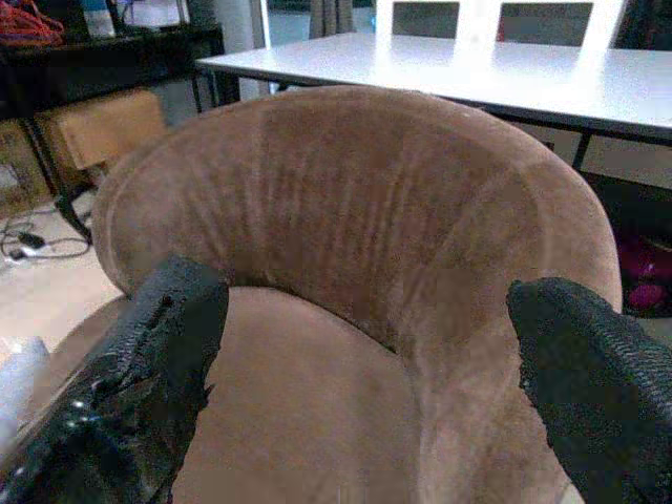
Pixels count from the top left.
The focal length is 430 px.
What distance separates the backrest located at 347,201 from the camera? 68.0 cm
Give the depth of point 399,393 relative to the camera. 62.3 cm
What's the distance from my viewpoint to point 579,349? 7.7 cm
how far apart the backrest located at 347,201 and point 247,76 50.2 cm
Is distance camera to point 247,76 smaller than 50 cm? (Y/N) N
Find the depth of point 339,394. 60.7 cm
